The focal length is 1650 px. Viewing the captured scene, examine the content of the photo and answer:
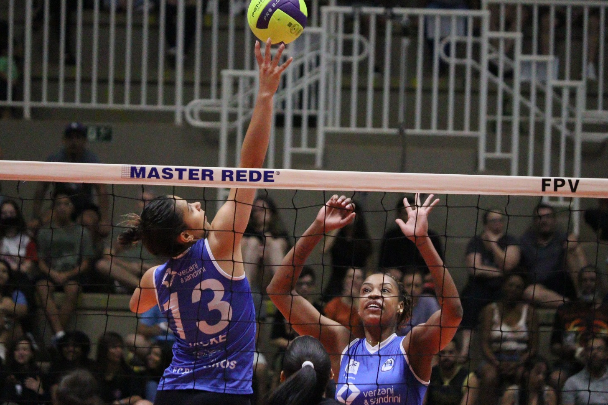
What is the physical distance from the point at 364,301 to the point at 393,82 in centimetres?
979

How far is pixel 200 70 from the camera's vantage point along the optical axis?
58.5 feet

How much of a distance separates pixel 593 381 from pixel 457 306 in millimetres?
4709

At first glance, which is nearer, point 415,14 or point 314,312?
point 314,312

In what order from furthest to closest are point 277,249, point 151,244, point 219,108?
point 219,108 > point 277,249 > point 151,244

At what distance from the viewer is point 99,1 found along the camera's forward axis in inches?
722

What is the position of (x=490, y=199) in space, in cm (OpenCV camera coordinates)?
(165, -3, 1459)

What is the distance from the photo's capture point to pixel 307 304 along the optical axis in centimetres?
753

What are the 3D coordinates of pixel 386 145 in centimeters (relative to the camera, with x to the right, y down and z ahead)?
(79, -54, 1571)

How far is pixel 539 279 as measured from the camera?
13.5 metres

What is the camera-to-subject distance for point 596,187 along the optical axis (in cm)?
730

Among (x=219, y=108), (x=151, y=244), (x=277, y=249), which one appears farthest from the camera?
(x=219, y=108)

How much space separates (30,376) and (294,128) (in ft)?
18.8

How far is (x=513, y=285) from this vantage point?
13019mm

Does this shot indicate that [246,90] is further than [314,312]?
Yes

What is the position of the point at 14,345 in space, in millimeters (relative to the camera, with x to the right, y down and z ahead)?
(-2133, 1055, 12167)

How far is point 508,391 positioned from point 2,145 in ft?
23.6

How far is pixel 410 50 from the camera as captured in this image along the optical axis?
17.9 meters

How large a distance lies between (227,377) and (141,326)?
584 cm

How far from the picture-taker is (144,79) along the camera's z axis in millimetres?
16823

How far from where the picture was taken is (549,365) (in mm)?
12123

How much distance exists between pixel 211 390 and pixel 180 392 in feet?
0.55
